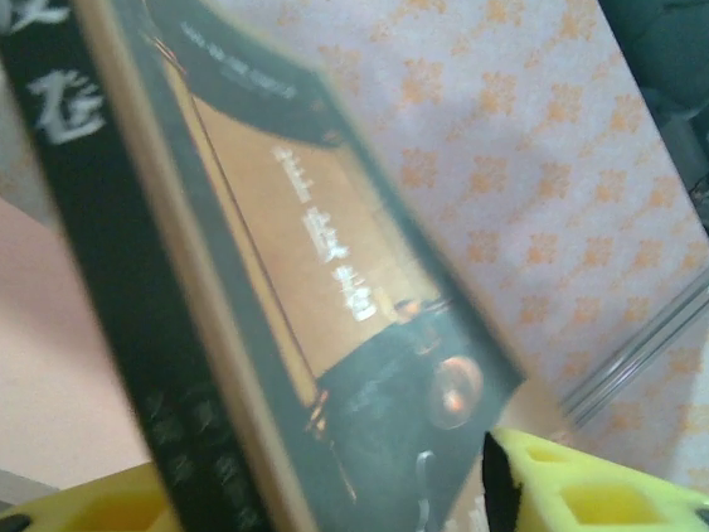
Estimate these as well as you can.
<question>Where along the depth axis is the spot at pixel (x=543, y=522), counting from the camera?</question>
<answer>about 2.4 in</answer>
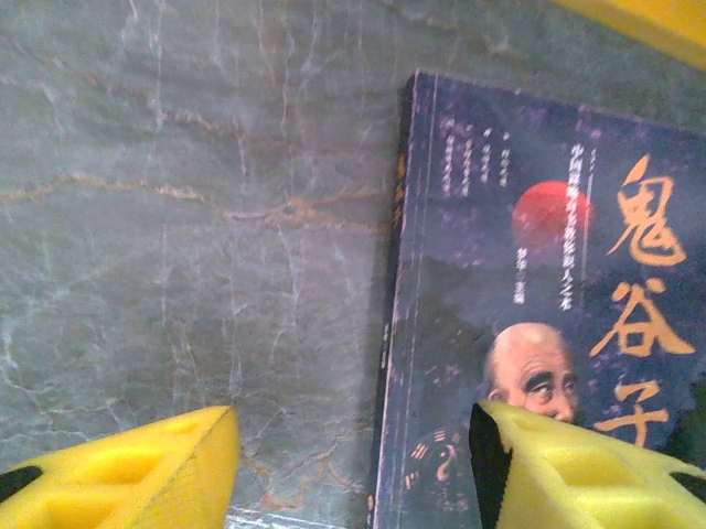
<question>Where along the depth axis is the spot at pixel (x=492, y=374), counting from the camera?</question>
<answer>about 6.3 in</answer>
